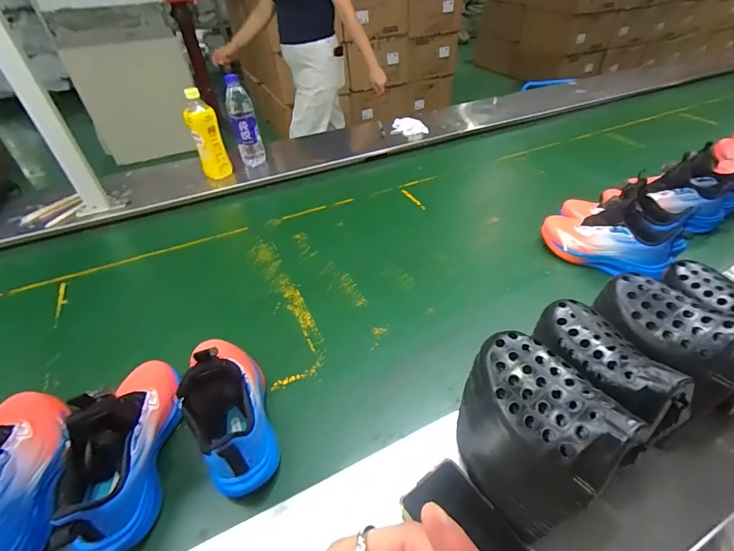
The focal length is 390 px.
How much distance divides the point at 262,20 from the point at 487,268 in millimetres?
1964

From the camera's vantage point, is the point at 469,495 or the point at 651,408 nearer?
the point at 651,408

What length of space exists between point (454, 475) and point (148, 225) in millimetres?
887

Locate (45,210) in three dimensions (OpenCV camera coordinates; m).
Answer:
(-0.768, -0.156, 0.993)

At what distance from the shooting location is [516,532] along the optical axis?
36.9 cm

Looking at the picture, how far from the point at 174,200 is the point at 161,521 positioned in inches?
30.39

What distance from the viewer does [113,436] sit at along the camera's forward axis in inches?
17.86

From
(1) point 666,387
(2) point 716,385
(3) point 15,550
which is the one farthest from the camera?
(3) point 15,550

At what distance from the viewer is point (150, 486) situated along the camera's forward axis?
18.10 inches

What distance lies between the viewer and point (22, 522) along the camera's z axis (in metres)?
0.433

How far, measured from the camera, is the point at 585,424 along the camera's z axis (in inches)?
11.18

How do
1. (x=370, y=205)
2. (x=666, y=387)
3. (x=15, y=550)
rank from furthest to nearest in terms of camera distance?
(x=370, y=205) > (x=15, y=550) > (x=666, y=387)

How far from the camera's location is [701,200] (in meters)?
0.754

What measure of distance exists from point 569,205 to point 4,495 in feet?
3.263

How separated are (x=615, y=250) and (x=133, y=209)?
3.589 ft

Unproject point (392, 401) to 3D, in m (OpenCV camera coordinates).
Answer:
(0.038, 0.183, 0.562)

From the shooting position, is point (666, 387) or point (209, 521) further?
point (209, 521)

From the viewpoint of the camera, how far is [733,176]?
80.2cm

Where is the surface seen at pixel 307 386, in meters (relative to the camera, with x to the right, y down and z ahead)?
(-0.085, 0.162, 0.577)

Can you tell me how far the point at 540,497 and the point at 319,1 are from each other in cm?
204.3

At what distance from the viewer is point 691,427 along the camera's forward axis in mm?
450

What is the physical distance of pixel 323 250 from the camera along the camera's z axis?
2.916 feet
